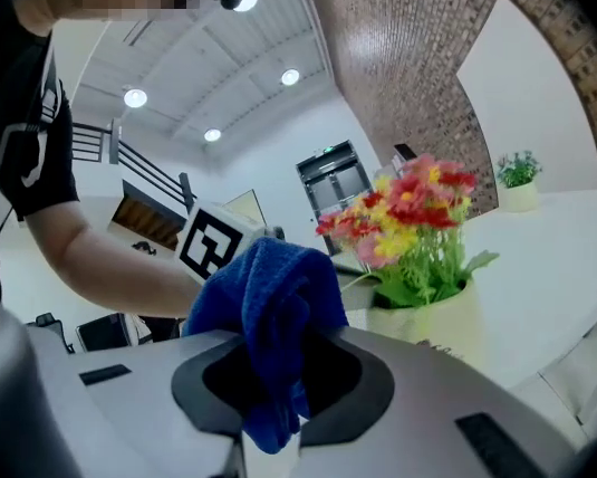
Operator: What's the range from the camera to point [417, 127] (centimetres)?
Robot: 197.1
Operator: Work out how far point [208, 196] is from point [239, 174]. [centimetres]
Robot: 138.7
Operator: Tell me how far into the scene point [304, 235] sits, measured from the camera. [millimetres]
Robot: 5508
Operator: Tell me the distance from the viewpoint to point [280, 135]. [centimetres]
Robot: 524.8
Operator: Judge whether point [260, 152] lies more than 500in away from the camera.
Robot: No
